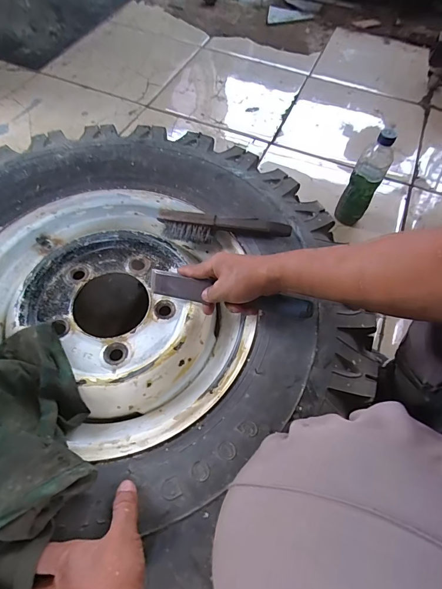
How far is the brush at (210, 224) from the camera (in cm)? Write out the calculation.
Opposite edges: (158, 220), (291, 233)
Real size across the line of sight ≈ 21.6 cm
Size in the image = √((291 - 158)² + (233 - 220)²) = 134 px
Focal length ≈ 350 px
Distance = focal length · real size / size in the image = 350 · 21.6 / 134 = 56.4 cm
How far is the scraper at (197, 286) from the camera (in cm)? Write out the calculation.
Opposite edges: (151, 280), (312, 314)
Real size across the line of sight ≈ 23.2 cm
Size in the image = √((312 - 151)² + (314 - 280)²) = 165 px
Distance = focal length · real size / size in the image = 350 · 23.2 / 165 = 49.2 cm
